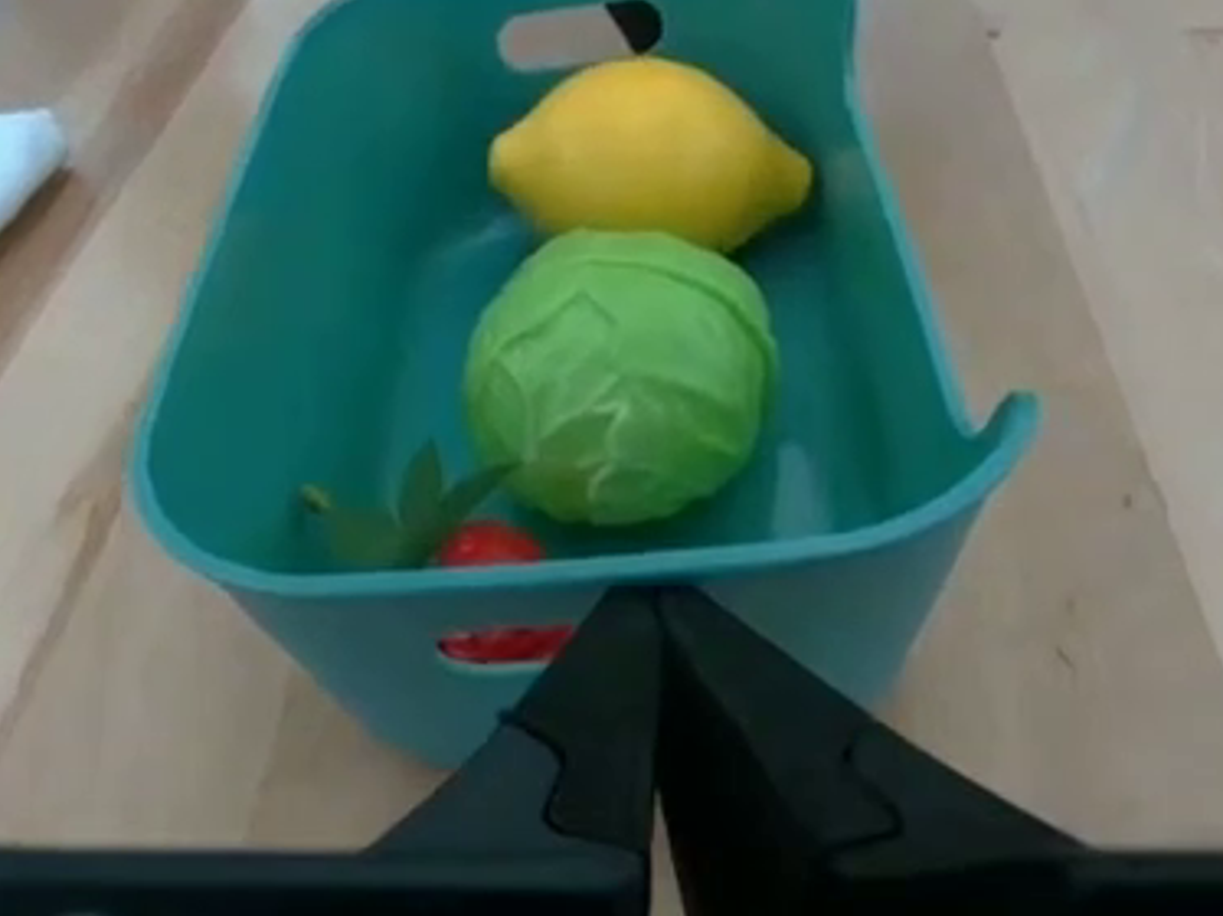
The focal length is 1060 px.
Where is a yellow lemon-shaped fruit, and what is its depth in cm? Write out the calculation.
Location: (639, 152)
Edges: (497, 135), (810, 165)
Size in the image = √((810 − 497)² + (165 − 135)²) = 314 px
Real size ≈ 6.5 cm
Depth = focal length × real size ÷ size in the image = 1060 × 6.5 ÷ 314 = 21.9 cm
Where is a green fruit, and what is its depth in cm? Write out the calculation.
Location: (622, 358)
Edges: (465, 372), (769, 385)
Size in the image = √((769 − 465)² + (385 − 372)²) = 304 px
Real size ≈ 5.0 cm
Depth = focal length × real size ÷ size in the image = 1060 × 5.0 ÷ 304 = 17.4 cm
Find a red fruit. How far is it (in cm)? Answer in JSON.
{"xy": [485, 541], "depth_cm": 17.0}
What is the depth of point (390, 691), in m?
0.138
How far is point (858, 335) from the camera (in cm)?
18.9
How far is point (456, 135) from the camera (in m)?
0.238
